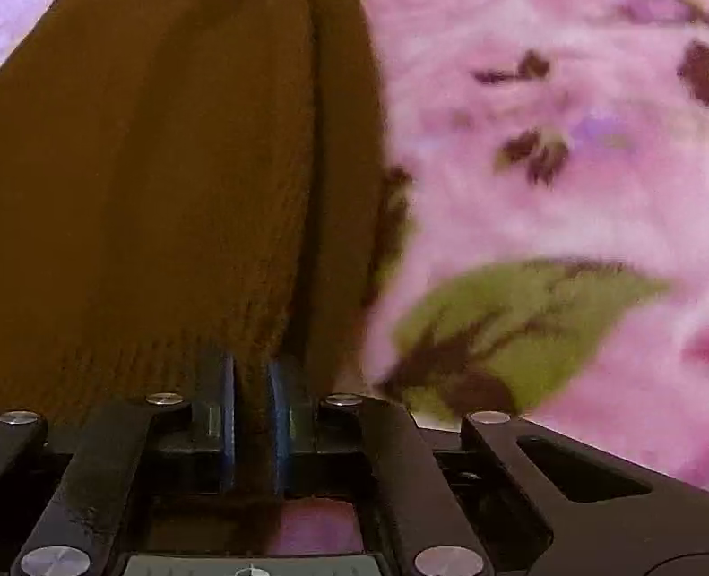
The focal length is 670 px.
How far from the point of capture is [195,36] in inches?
11.97

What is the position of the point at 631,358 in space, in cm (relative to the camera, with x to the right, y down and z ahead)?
(7.1, 1.9, 16.0)

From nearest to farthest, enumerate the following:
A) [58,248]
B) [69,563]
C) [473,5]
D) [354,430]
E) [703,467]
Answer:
[69,563] < [354,430] < [703,467] < [58,248] < [473,5]

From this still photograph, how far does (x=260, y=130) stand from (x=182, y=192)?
3.7 cm

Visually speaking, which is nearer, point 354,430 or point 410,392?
point 354,430

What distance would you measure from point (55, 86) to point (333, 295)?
0.227m

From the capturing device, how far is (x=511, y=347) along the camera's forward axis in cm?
17.3

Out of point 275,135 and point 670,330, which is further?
point 275,135

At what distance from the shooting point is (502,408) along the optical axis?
0.165 m

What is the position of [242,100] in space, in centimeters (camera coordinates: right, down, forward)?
(-4.4, -7.4, 25.5)

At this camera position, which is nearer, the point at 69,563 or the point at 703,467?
the point at 69,563

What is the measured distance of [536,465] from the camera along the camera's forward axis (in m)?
0.086

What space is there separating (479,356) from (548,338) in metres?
0.019

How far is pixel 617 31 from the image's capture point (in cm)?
23.5

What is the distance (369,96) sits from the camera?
0.252m

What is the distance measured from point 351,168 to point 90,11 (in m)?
0.263

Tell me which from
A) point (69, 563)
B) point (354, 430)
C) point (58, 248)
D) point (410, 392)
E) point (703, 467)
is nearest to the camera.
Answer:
point (69, 563)

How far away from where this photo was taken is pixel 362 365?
0.605 feet

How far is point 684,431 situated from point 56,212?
231 millimetres

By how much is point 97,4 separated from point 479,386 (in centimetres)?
35.9

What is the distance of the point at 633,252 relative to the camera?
0.175m

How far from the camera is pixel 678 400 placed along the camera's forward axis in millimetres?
150

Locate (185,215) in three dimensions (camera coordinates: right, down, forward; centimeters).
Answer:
(-5.6, -2.4, 21.8)
